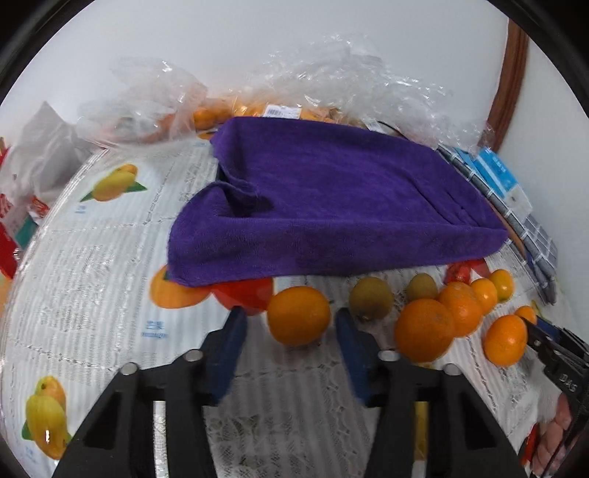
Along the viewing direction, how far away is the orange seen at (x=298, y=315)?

4.2 inches

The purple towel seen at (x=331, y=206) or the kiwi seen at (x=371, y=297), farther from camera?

the purple towel

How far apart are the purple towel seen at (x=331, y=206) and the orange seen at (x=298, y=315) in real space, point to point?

4.6 inches

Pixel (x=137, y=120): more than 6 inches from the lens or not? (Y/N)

Y

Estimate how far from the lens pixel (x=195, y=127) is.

11.3 inches

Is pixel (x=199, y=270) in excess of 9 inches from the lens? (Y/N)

N

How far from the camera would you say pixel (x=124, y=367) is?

2.4 inches

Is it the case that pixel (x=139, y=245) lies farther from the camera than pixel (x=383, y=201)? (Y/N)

N

